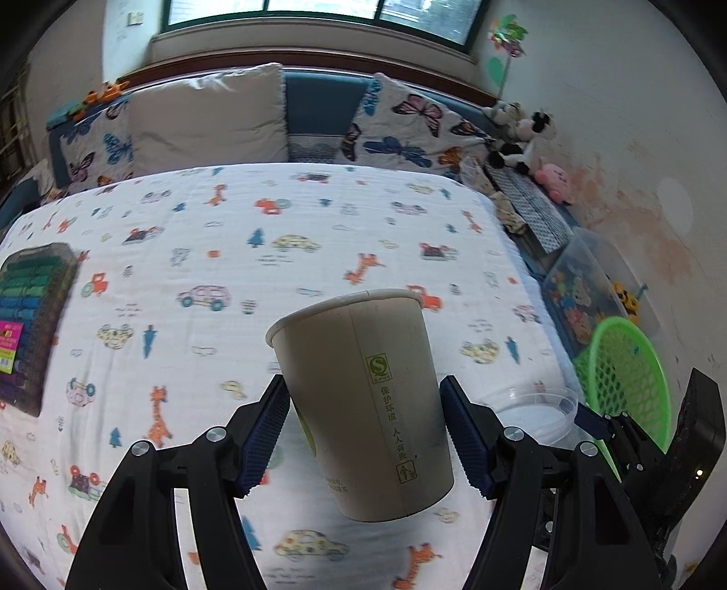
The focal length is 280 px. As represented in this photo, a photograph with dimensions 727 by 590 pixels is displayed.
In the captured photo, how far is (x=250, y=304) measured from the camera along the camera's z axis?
24.3 centimetres

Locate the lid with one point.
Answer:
(532, 409)

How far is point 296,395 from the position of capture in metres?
0.101

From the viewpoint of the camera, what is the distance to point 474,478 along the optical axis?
0.071m

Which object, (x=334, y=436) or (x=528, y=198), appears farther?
(x=528, y=198)

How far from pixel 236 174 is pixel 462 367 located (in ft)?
1.301

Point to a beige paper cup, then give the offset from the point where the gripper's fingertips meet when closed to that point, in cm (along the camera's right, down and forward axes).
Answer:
(359, 386), offset (-0.1, -0.9, -4.1)

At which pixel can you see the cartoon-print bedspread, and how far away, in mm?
(273, 236), 296 mm

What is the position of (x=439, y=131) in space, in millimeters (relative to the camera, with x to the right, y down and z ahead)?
(299, -694, 905)

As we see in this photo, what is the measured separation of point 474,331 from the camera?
0.923 feet

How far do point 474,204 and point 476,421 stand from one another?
1.466 ft

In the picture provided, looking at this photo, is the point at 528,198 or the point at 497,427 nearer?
the point at 497,427

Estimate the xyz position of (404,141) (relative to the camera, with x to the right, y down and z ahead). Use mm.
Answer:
(157, -627, 904)

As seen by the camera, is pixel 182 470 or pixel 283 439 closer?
pixel 182 470

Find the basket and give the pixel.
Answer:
(627, 377)

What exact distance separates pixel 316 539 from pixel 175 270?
280 millimetres

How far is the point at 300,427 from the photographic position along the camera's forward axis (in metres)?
0.196

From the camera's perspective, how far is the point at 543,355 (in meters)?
0.285

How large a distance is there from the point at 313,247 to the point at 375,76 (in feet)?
3.186

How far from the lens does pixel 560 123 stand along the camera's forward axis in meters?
0.820

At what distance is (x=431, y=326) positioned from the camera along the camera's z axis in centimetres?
27.3
